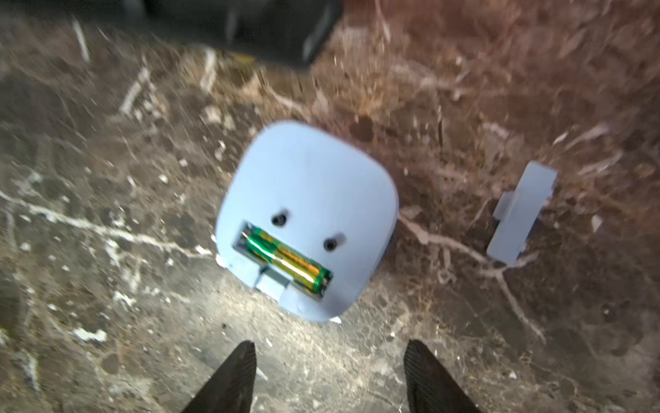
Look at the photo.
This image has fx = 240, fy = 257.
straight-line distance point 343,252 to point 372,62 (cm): 12.0
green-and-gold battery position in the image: 288,258
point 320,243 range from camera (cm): 12.1
